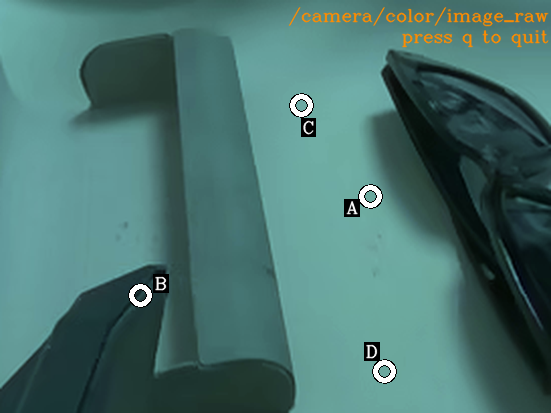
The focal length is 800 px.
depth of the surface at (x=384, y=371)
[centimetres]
21.3 cm

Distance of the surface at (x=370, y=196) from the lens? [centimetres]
26.7 cm

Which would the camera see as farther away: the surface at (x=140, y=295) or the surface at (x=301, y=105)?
the surface at (x=301, y=105)

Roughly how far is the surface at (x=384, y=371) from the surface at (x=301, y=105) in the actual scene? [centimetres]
12.8 cm

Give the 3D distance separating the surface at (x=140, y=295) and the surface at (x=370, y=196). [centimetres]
16.4 cm

